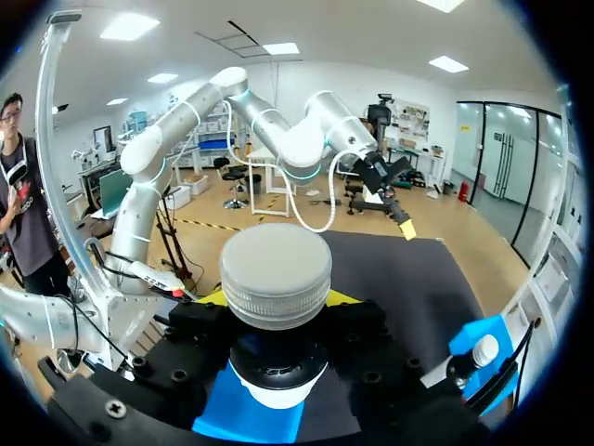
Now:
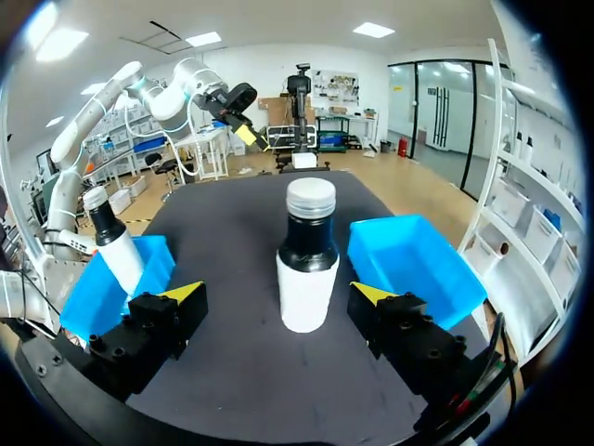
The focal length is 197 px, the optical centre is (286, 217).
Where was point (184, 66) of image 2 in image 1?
[323, 102]
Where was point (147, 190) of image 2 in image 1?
[208, 190]
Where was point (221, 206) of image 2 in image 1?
[339, 273]
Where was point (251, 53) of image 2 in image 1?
[327, 70]
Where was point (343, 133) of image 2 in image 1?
[411, 169]
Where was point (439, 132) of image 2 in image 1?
[500, 181]
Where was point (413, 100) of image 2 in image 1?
[479, 144]
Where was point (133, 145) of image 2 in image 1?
[198, 141]
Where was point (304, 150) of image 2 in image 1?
hidden
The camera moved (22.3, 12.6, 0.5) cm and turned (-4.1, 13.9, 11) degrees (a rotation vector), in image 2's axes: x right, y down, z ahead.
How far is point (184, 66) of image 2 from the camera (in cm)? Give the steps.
Same point in image 1: (323, 102)
Lens distortion: too large to triangulate
Estimated depth ≈ 37.0 cm
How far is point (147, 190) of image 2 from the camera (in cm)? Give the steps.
Same point in image 1: (208, 190)
Lens distortion: too large to triangulate
Estimated depth ≈ 260.3 cm
